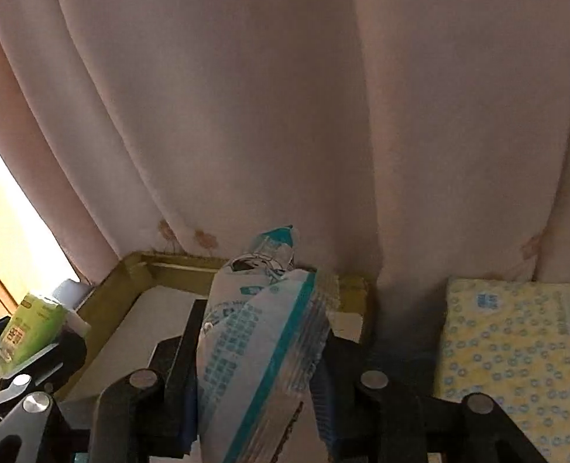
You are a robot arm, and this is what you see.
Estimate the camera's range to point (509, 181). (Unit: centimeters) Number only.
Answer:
14.9
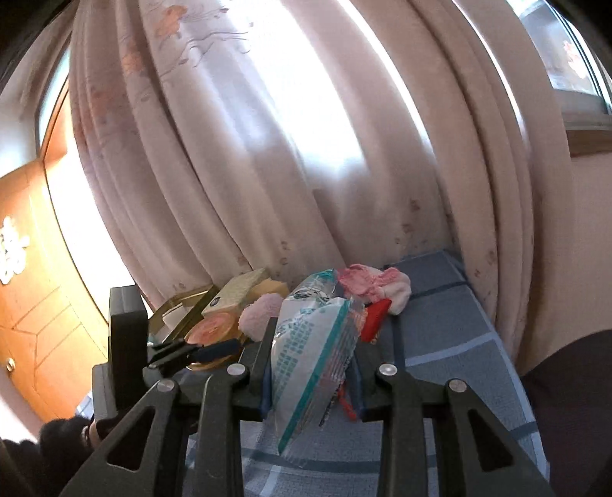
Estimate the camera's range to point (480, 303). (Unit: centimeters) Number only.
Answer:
23.1
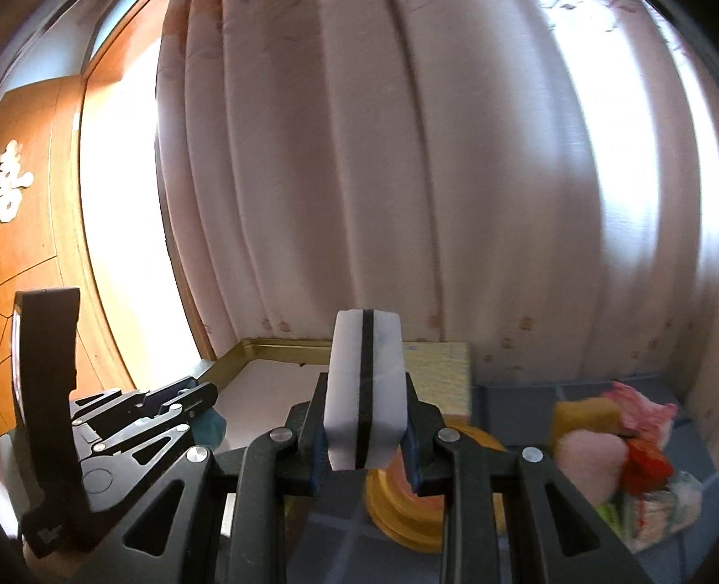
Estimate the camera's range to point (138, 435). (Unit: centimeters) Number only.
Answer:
9.9
